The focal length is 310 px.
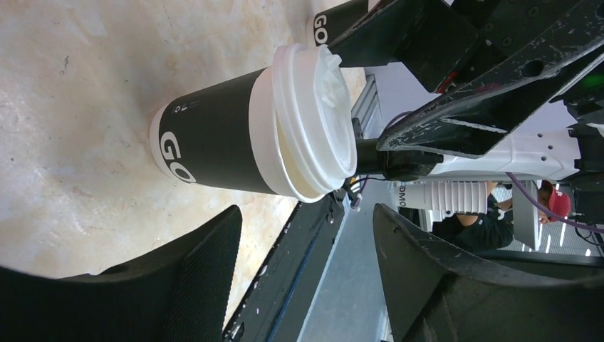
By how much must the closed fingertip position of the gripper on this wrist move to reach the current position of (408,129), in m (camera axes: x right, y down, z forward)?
(0.053, -0.041, 0.012)

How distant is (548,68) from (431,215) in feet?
4.709

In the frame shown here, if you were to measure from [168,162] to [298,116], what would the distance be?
10.7 centimetres

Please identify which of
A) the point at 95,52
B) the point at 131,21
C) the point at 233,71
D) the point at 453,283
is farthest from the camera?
the point at 233,71

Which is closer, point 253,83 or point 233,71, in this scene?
point 253,83

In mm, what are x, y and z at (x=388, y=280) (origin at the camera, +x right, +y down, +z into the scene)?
(32, 43, 120)

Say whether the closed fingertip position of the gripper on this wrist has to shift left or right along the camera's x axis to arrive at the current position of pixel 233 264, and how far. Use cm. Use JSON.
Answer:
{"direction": "left", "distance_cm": 3.2}

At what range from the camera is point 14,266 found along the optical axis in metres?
0.144

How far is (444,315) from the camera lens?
0.072 metres

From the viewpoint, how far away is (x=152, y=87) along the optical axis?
212mm

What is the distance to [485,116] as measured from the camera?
0.589 feet

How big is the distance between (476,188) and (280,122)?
2.803ft

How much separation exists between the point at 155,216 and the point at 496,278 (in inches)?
8.18

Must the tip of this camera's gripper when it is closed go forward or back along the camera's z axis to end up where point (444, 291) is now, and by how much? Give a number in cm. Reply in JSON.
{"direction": "back", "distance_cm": 7.8}

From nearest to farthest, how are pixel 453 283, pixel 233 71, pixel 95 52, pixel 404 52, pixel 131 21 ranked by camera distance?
1. pixel 453 283
2. pixel 95 52
3. pixel 131 21
4. pixel 404 52
5. pixel 233 71

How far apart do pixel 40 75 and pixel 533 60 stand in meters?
0.244

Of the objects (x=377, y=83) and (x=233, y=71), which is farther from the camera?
(x=377, y=83)

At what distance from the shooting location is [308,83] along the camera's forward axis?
0.150 metres

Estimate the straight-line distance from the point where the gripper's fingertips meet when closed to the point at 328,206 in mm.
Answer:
330

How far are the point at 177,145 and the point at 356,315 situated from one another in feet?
1.689

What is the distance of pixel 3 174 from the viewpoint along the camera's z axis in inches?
5.54

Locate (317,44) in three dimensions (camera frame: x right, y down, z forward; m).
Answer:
(0.014, -0.178, 0.432)

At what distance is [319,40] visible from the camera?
1.405ft

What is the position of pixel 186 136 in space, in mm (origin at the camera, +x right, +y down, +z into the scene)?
(-73, -21, 187)

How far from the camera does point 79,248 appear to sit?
6.61 inches

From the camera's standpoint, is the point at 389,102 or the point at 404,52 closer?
the point at 404,52

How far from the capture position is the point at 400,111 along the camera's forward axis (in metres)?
0.798
